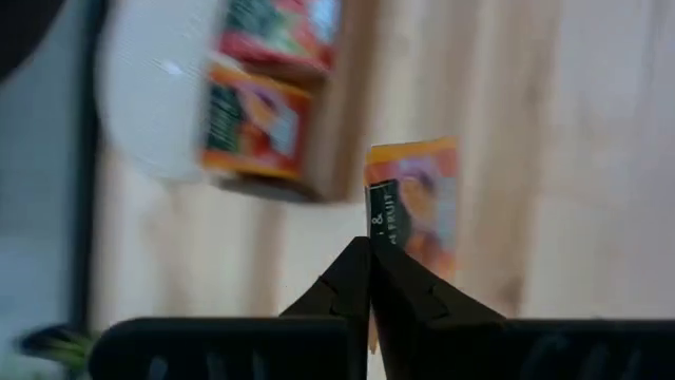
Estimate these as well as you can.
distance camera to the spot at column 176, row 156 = 30.5 cm
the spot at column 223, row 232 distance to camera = 29.7 cm
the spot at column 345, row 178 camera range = 24.7 cm
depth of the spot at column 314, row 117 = 23.7 cm
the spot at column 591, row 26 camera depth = 19.6 cm
